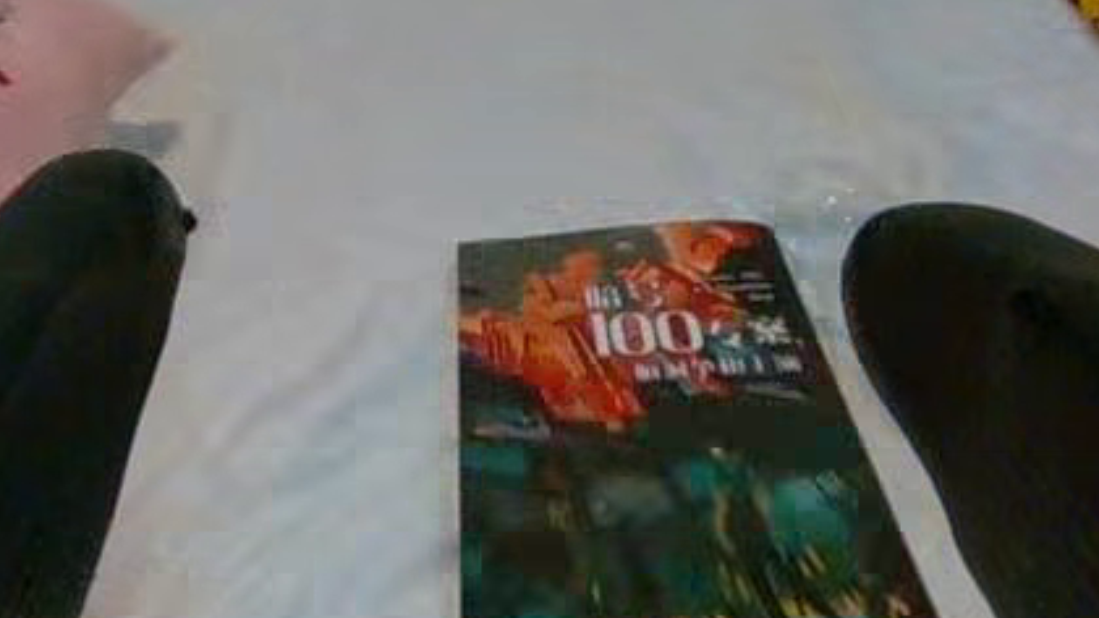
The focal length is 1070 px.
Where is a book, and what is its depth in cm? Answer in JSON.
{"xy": [671, 433], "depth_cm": 39.6}
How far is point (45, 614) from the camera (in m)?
0.072
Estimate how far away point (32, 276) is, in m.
0.076
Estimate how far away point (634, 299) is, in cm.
46.0
